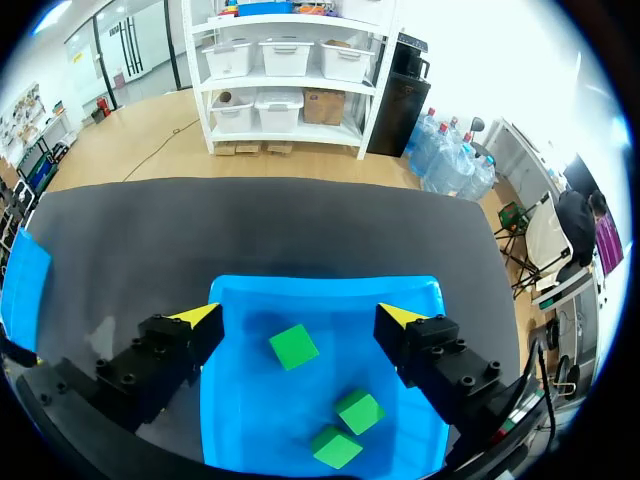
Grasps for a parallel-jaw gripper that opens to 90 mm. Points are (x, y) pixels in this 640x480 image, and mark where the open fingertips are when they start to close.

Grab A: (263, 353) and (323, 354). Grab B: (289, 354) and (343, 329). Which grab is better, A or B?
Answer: A

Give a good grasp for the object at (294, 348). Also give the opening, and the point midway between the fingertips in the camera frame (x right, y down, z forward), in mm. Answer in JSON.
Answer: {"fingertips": [[264, 338], [320, 359]], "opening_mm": 52, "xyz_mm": [-13, 100, 163]}

